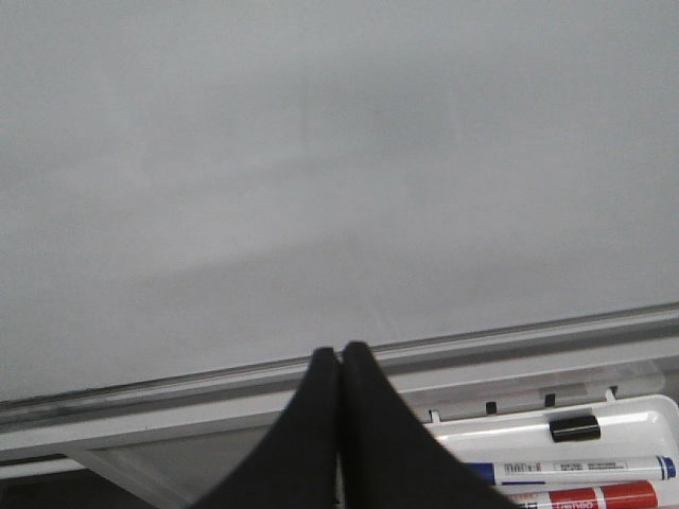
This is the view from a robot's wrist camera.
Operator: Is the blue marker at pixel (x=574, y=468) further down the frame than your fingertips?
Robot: yes
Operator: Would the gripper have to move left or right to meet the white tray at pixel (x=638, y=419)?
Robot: right
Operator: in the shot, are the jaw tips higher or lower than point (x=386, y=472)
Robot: higher
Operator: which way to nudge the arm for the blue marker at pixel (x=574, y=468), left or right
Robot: right
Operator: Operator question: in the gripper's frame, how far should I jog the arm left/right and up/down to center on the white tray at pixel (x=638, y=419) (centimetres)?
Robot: right: 20.1 cm and down: 16.5 cm
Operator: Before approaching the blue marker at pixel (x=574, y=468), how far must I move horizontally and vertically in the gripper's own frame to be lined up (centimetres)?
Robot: right: 15.4 cm and down: 19.0 cm
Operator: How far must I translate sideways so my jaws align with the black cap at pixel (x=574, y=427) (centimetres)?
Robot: right: 16.1 cm
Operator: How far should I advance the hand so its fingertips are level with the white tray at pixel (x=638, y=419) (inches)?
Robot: 7.4 in
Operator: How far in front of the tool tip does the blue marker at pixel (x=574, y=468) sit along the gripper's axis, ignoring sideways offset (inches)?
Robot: 6.7 in
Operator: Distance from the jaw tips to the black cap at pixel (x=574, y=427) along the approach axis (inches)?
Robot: 7.6 in
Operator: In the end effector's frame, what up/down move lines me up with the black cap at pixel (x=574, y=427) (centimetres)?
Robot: down: 17.5 cm
